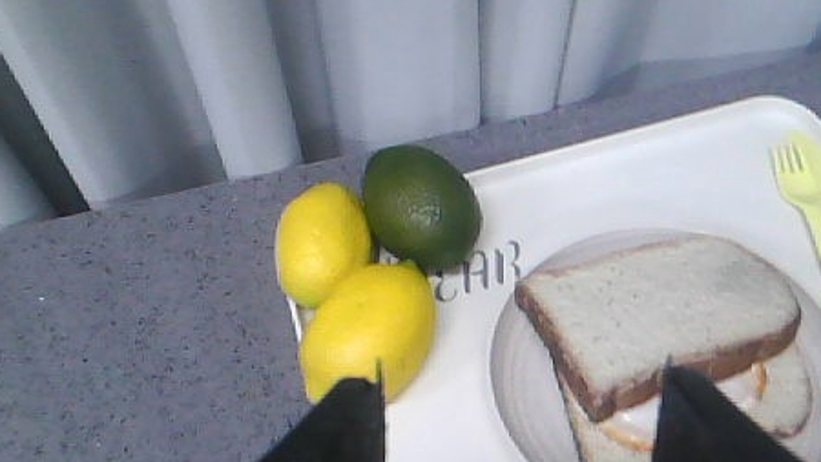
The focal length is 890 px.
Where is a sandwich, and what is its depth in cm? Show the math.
Pixel: (690, 298)
Edge pixels: (559, 384), (799, 313)
Span in the image = sqrt((799 - 559)^2 + (384 - 313)^2) = 250 px
True span: about 13.2 cm
Distance from the camera = focal length * true span / span in the image = 890 * 13.2 / 250 = 47.0 cm
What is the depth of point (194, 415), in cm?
50.1
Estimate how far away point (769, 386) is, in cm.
48.2
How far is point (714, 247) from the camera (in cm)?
53.0
